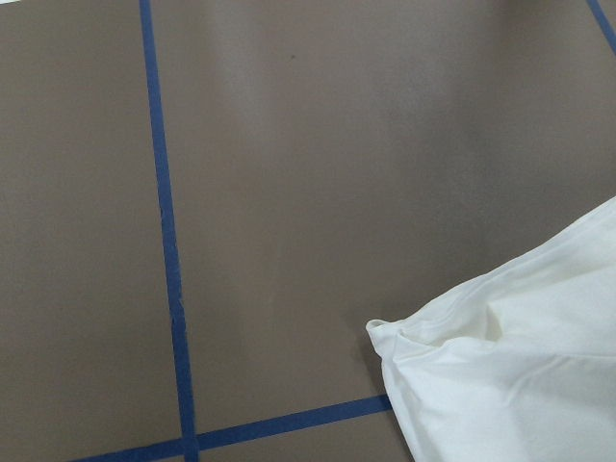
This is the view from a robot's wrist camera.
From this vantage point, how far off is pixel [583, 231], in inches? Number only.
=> 12.8
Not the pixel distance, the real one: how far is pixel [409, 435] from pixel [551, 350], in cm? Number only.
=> 11.1
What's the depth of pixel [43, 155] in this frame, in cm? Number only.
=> 35.5
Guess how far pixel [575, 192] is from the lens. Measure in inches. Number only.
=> 13.4
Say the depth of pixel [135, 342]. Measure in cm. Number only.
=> 30.6
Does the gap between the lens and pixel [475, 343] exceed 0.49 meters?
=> nope
